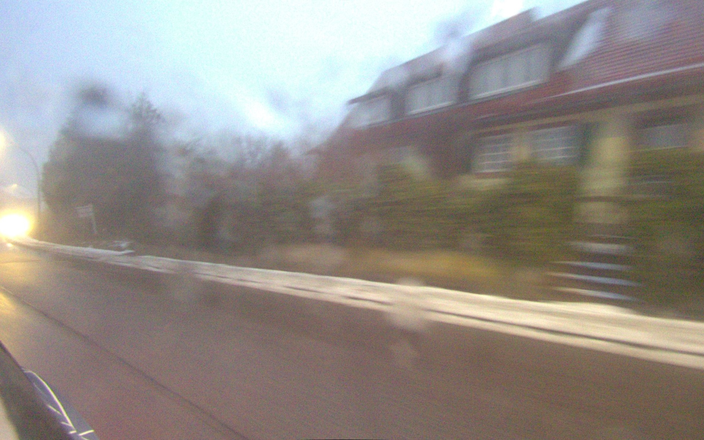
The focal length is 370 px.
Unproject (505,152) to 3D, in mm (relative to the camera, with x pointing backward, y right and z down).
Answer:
(-9921, 4295, -1738)

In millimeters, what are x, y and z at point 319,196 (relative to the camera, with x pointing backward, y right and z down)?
(-8927, -657, -525)

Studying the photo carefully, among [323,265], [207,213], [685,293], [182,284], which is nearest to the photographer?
[685,293]

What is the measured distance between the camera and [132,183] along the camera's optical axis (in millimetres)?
14496

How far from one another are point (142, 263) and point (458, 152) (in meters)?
11.0

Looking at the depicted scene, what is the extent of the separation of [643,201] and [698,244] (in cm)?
77

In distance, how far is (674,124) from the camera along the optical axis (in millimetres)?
6902

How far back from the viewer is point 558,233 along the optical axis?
5.87m

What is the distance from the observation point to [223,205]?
11527 millimetres

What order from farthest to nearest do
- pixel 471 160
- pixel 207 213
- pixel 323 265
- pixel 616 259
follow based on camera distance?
pixel 207 213
pixel 471 160
pixel 323 265
pixel 616 259

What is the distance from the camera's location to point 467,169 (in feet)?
34.4

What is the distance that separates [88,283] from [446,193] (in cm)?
900

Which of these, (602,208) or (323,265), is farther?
(323,265)

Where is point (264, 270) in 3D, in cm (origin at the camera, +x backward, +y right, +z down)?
(-1019, -229, 139)

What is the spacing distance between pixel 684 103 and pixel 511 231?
13.4ft

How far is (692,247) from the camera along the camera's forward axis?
4.58 metres

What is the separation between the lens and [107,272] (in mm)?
11158

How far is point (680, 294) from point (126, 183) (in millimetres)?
17575

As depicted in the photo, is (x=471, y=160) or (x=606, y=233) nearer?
(x=606, y=233)

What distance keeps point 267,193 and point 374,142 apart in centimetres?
324

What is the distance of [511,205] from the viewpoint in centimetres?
601

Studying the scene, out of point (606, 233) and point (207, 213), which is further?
point (207, 213)

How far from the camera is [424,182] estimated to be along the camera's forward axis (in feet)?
23.7
